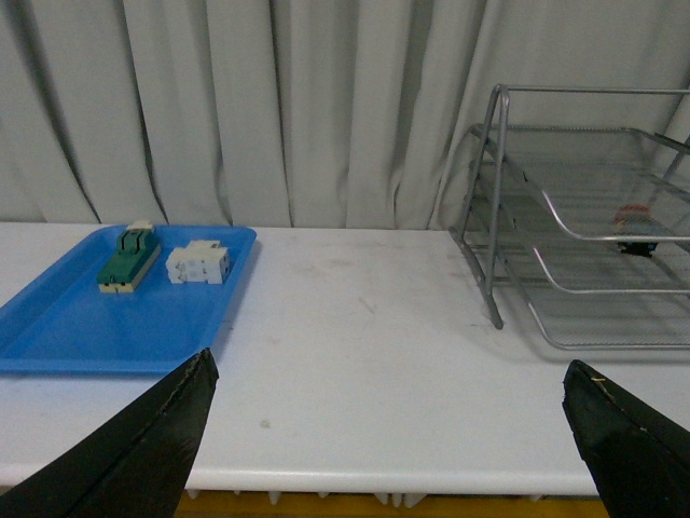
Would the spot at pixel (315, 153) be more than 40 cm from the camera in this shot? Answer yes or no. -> Yes.
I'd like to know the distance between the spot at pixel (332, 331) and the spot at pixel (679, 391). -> Around 38.0 cm.
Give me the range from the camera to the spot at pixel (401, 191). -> Around 70.9 cm.
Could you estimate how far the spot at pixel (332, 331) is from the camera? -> Around 52.4 cm.
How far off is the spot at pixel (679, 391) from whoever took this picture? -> Around 45.1 cm.
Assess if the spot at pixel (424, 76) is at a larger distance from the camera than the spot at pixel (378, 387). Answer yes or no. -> Yes.
